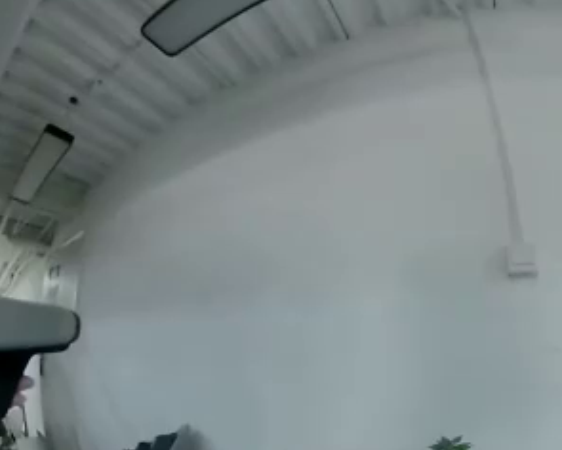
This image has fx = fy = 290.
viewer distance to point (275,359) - 94.6 cm
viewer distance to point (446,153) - 85.3 cm
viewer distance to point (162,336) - 137.1 cm
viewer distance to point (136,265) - 171.3 cm
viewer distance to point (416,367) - 65.6 cm
